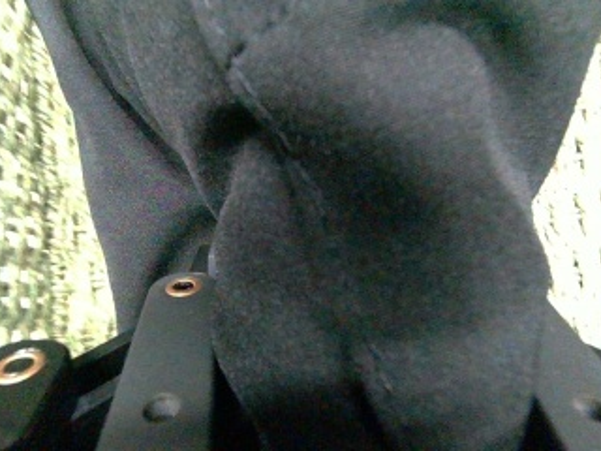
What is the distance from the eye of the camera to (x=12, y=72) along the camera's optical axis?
6.04 inches

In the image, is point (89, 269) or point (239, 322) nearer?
point (239, 322)

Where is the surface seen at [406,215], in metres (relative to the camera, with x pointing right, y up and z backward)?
(0.014, 0.001, -0.053)

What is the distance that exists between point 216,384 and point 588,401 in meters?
0.06

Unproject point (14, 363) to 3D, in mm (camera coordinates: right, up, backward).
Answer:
(-47, -22, -65)

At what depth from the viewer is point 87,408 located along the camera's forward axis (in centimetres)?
6.9

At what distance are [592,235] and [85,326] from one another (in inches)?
8.41

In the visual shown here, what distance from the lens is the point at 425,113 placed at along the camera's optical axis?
0.05 metres

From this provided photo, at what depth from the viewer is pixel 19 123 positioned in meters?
0.15

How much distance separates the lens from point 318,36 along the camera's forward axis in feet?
0.16

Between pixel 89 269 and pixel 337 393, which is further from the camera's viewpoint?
pixel 89 269

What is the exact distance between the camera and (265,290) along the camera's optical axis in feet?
0.20

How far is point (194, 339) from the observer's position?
0.234 feet

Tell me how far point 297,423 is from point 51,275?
0.473 feet

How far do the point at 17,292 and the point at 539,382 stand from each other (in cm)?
15.7

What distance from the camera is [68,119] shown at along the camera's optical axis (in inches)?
6.87

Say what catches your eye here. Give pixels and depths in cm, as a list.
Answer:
- black garment (367, 170): 5.2 cm
